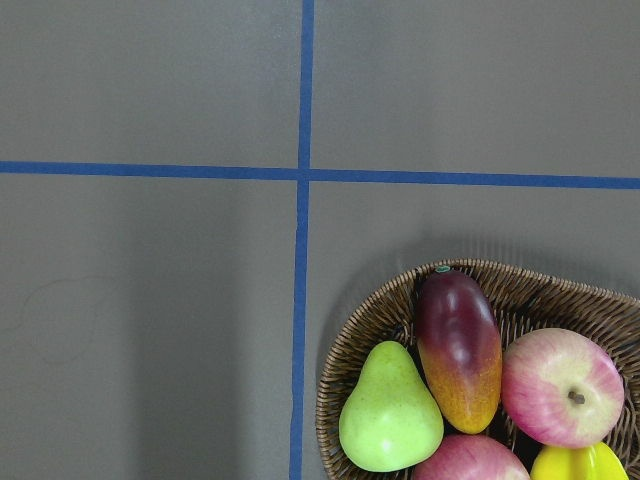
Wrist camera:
the red-yellow mango at pixel (458, 350) broader than 4 in
Answer:
no
Length of the red-yellow mango at pixel (458, 350) (longest side)? I need it in inches.
Answer:
4.7 in
Using depth, how far is the yellow fruit at pixel (584, 464) from the wicker basket at pixel (366, 329)? I need it in inches.
Answer:
6.9 in
